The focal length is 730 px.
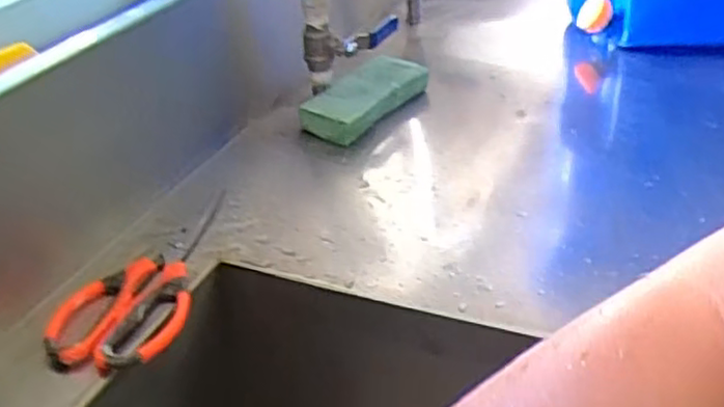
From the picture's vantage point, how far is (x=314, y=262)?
53.1cm

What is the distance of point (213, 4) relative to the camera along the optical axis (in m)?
0.641

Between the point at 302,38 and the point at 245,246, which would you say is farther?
the point at 302,38

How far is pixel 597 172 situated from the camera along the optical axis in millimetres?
615

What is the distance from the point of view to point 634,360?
8.28 inches

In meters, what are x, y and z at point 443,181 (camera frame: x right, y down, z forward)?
(0.068, -0.019, 0.615)

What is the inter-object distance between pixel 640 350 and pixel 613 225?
369 millimetres

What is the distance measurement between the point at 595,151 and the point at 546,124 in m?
0.061

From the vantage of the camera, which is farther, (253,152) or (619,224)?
(253,152)

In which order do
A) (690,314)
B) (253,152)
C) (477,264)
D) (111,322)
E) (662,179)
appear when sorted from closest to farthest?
(690,314)
(111,322)
(477,264)
(662,179)
(253,152)

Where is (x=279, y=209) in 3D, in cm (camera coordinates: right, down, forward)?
(-6.6, 0.5, 58.9)

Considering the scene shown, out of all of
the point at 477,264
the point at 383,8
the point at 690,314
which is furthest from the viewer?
the point at 383,8

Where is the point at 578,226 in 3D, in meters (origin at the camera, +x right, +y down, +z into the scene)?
(0.165, 0.018, 0.559)

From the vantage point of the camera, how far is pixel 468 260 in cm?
52.1

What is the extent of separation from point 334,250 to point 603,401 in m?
0.345

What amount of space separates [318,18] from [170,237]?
0.256 meters

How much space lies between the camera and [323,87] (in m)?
0.726

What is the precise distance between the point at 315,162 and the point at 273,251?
5.79 inches

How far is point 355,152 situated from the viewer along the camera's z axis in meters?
0.686

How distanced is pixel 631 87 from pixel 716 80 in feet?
0.300

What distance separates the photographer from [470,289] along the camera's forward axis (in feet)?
1.623

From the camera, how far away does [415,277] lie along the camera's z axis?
1.665 feet

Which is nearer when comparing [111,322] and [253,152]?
[111,322]
